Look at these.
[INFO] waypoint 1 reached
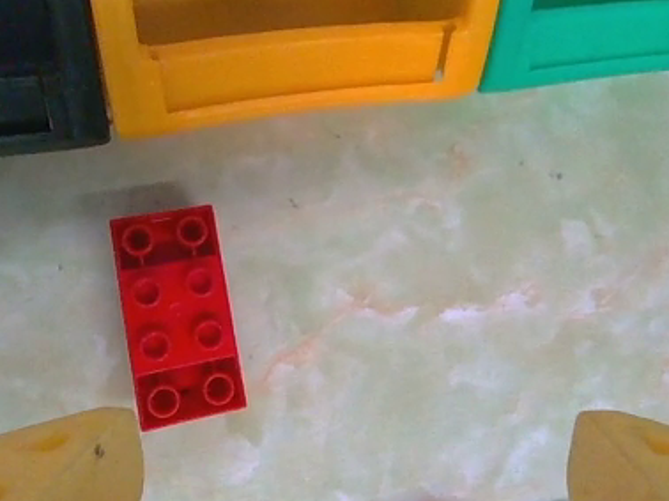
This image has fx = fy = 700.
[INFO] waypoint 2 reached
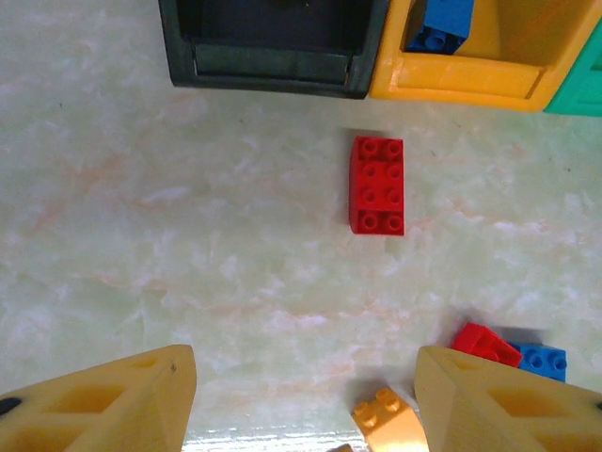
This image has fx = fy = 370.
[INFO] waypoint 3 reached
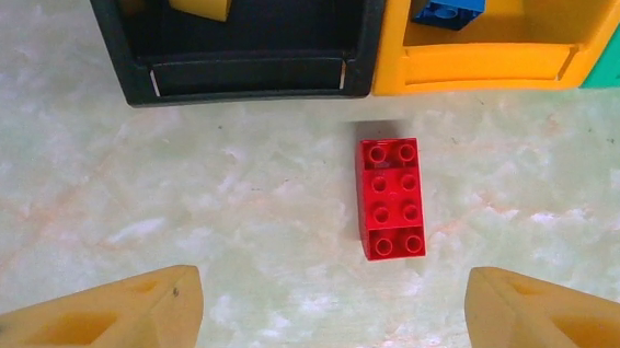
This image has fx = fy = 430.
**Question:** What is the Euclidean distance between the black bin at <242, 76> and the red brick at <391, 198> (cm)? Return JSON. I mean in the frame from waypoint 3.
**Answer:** {"estimate_cm": 10.0}

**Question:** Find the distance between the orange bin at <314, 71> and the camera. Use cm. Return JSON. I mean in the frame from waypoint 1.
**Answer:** {"estimate_cm": 21.6}

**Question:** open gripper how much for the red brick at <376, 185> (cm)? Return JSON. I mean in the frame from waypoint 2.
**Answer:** {"estimate_cm": 3.5}

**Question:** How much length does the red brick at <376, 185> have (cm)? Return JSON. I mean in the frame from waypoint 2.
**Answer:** {"estimate_cm": 6.3}

